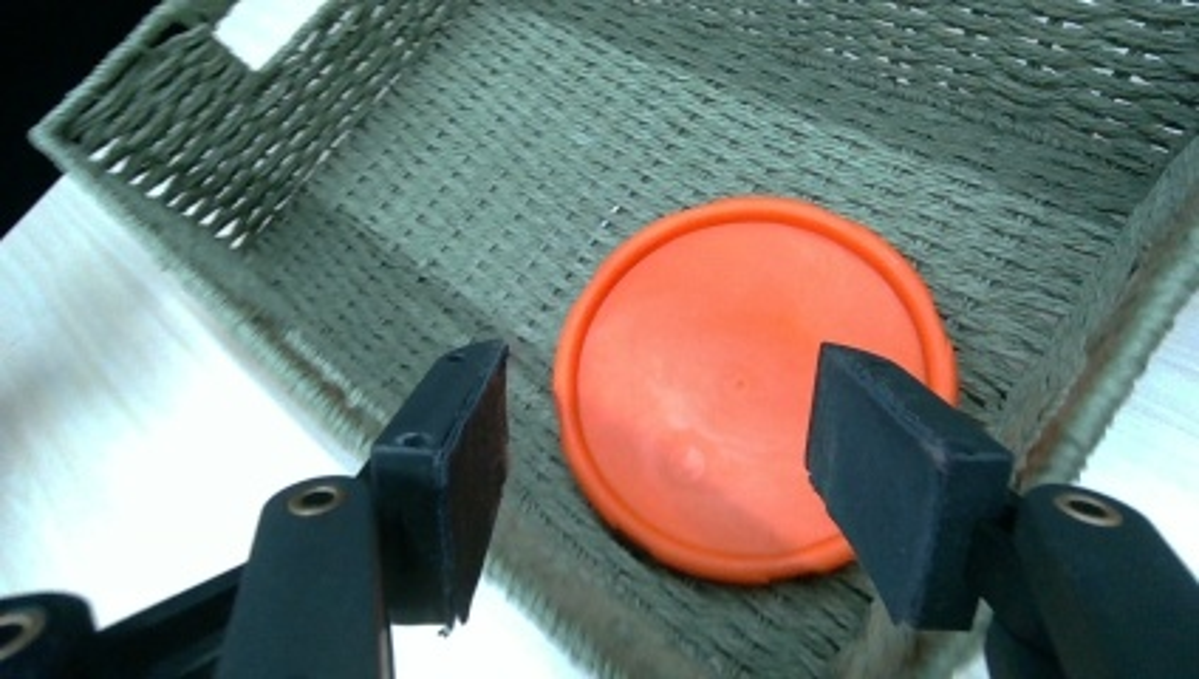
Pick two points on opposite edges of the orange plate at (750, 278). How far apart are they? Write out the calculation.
Physical span: about 14.8 cm
Opposite edges: (639, 544), (849, 221)
Span in the image = sqrt((849 - 639)^2 + (544 - 221)^2) = 385 px
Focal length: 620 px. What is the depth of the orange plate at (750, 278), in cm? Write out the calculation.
Distance from the camera = focal length * physical span / span in the image = 620 * 14.8 / 385 = 23.8 cm
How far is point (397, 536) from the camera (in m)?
0.071
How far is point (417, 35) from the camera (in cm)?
37.6
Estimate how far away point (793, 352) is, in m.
0.241
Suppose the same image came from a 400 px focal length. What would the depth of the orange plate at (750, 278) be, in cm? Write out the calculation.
Distance from the camera = focal length * physical span / span in the image = 400 * 14.8 / 385 = 15.4 cm
